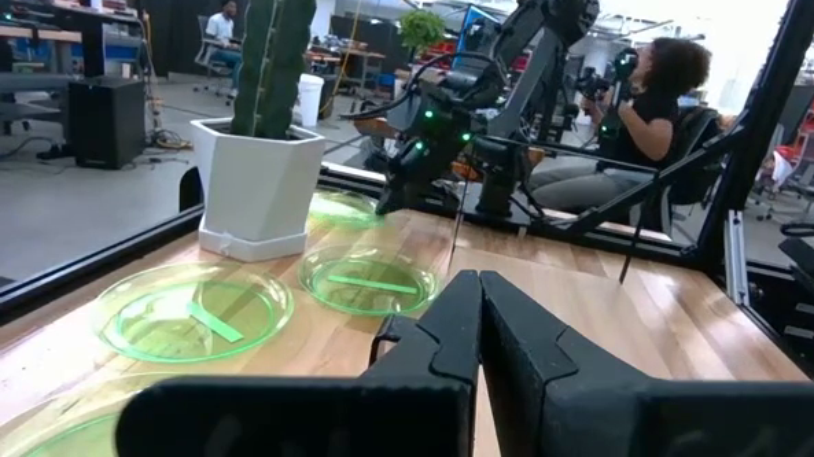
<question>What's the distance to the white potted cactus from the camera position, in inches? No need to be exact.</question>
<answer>It's about 18 in away.</answer>
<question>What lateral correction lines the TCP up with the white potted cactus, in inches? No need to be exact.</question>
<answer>Should be 8 in left.</answer>
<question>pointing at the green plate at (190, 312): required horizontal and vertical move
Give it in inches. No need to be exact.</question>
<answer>Correction is 9 in left and 6 in down.</answer>
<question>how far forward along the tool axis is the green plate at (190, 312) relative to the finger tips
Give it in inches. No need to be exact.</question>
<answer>I'd say 10 in.</answer>
